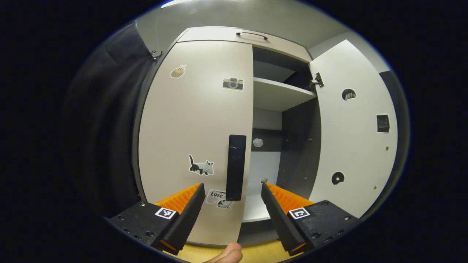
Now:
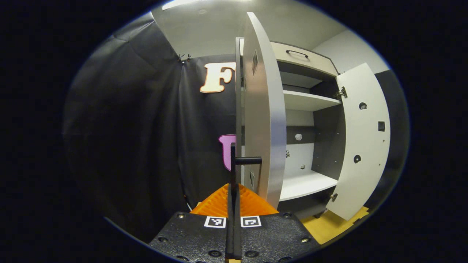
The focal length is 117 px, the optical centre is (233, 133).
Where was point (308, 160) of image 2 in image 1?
[272, 173]
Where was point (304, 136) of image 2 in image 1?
[266, 142]
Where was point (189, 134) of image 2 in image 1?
hidden
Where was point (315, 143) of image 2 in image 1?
[282, 152]
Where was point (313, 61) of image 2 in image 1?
[275, 44]
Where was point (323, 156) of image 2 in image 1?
[290, 170]
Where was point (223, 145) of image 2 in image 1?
hidden
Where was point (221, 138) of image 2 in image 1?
hidden
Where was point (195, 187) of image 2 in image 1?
hidden
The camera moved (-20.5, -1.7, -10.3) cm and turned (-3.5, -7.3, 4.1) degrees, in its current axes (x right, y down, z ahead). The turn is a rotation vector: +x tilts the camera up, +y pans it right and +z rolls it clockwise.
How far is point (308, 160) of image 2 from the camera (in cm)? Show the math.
In image 1: (272, 173)
Lens distortion: too large to triangulate
Estimated depth: about 63.5 cm
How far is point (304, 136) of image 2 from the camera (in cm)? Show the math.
In image 1: (266, 142)
Lens distortion: too large to triangulate
Estimated depth: about 62.2 cm
